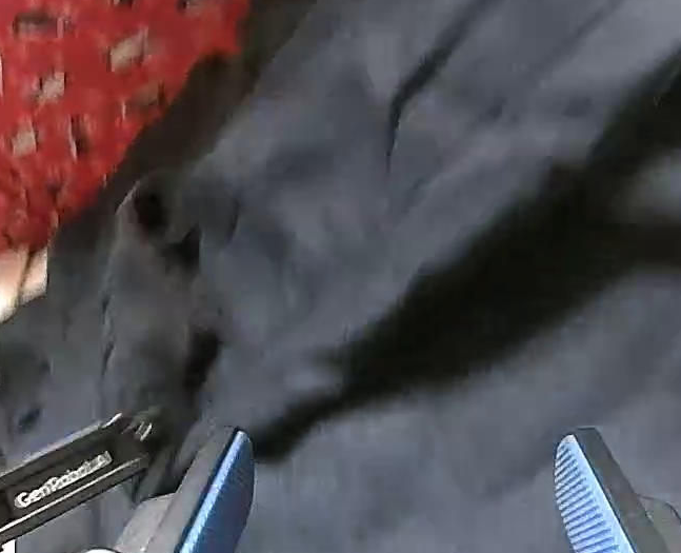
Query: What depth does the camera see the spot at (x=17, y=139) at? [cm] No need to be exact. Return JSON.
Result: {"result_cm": 53}
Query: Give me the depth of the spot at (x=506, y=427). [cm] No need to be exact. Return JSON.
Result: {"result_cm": 16}
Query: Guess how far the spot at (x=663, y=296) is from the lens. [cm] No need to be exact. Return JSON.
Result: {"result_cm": 14}
